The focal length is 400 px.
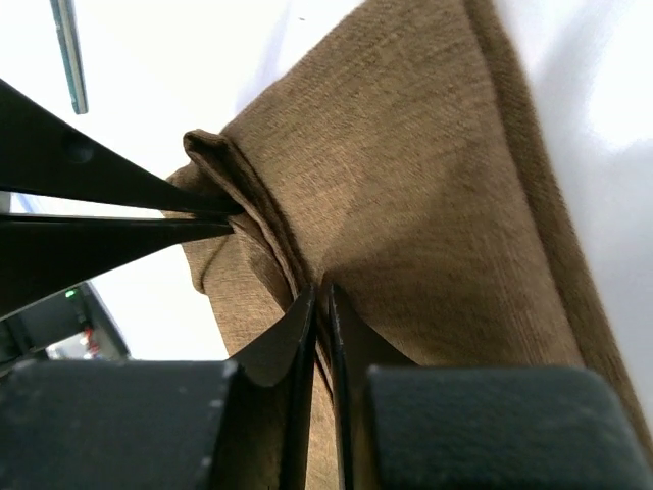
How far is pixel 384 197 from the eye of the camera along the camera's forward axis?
113 mm

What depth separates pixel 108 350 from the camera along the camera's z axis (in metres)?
0.449

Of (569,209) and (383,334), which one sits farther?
(383,334)

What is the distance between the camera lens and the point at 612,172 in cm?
8.0

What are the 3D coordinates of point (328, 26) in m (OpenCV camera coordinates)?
(0.000, -0.064, 0.117)

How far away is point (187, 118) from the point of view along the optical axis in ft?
0.619

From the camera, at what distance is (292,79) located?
0.394 feet

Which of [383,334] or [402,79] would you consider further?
[383,334]

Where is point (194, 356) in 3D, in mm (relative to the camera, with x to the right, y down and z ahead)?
(-97, 81, 288)

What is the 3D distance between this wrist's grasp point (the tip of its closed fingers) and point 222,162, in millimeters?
61

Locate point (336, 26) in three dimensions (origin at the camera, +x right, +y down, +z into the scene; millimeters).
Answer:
(2, -58, 105)

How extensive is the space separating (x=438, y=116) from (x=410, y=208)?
25 mm

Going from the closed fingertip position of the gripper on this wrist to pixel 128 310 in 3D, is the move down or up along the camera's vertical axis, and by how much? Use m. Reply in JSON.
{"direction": "down", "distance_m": 0.045}

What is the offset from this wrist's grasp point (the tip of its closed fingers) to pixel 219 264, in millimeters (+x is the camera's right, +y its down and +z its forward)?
(-46, -9, 31)

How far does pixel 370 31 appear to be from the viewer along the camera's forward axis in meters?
0.099

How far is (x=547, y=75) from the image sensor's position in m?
0.083

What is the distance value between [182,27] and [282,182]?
89 millimetres

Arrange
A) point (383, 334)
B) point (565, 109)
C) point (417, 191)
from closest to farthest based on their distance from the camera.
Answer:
point (565, 109), point (417, 191), point (383, 334)

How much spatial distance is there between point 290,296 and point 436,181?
0.248 feet

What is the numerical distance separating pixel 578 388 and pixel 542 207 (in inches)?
2.63

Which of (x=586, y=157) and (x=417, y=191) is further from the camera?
(x=417, y=191)

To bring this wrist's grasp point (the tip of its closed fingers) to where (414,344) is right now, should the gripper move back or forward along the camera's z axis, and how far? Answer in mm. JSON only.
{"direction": "back", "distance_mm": 27}

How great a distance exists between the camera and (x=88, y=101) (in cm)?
27.4

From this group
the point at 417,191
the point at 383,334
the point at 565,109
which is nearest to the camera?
the point at 565,109

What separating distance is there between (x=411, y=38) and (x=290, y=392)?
0.083m

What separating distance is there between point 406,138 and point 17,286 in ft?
0.311

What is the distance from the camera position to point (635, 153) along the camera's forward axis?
77 mm
